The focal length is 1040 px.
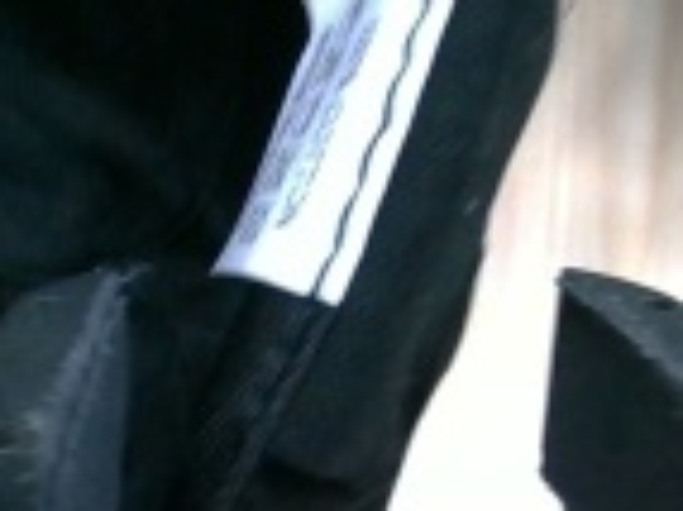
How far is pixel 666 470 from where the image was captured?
0.268 ft

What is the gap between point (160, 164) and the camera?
20.0cm

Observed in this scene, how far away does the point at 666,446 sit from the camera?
0.08 metres

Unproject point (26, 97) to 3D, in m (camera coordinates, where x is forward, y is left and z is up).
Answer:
(0.198, 0.061, 0.031)

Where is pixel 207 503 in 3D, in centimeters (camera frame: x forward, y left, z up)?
(8.4, 1.1, -2.0)

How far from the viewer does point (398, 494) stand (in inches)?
7.44

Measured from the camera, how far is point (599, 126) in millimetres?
241

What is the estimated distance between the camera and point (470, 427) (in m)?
0.20

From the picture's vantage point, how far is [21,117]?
198 millimetres

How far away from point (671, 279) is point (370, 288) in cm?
14.1

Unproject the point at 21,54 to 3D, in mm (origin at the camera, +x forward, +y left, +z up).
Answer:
(198, 62, 39)

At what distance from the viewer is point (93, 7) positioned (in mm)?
197

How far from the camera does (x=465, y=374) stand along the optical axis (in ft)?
0.67
